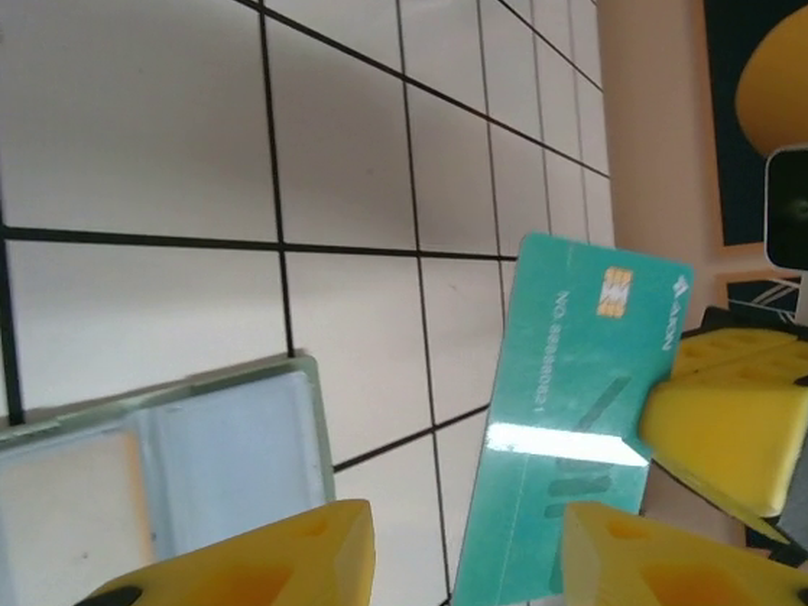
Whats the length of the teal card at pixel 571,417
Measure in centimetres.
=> roughly 8.3 centimetres
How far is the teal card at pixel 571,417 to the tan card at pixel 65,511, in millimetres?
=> roughly 144 millimetres
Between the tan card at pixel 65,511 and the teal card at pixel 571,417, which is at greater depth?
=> the tan card
